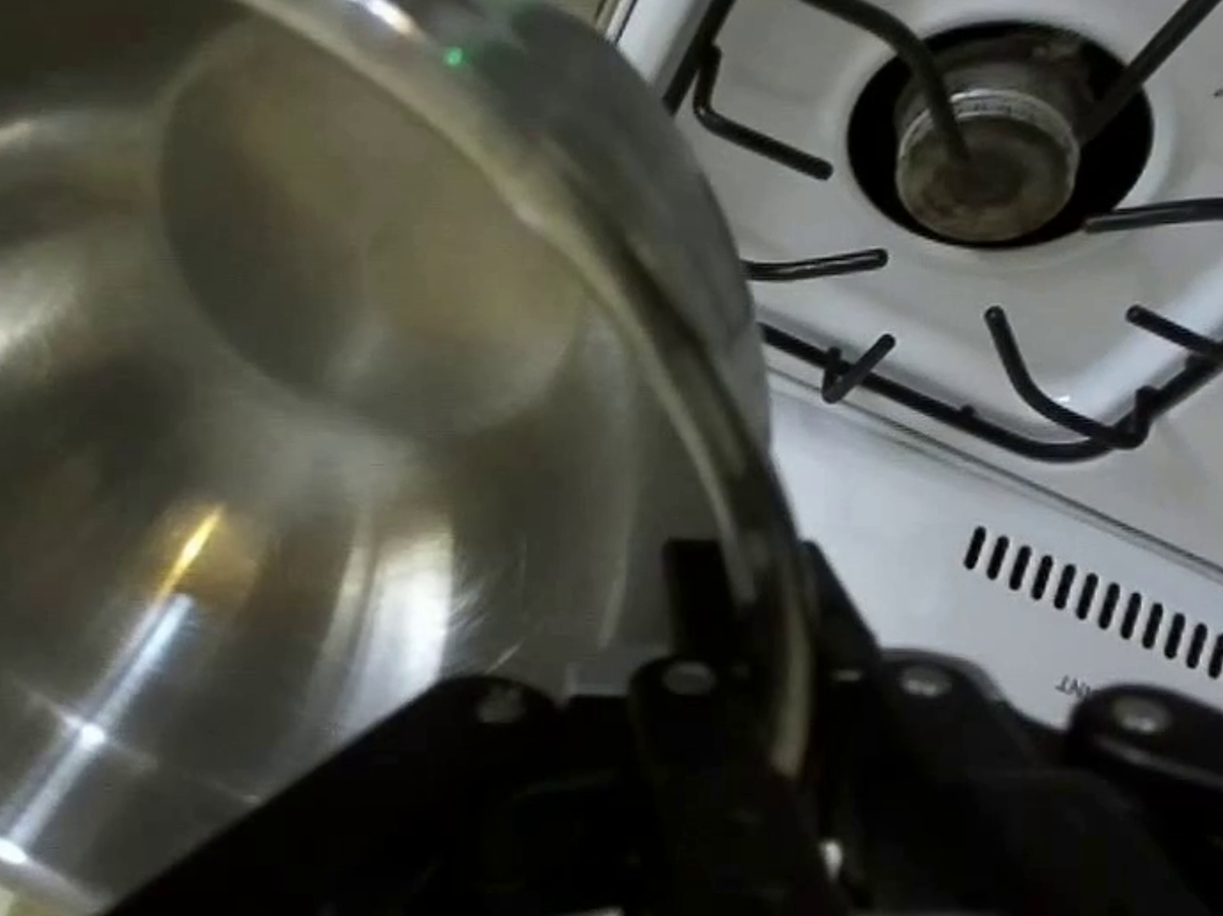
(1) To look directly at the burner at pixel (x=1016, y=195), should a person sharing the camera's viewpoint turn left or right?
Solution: right
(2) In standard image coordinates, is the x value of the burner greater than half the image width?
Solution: yes
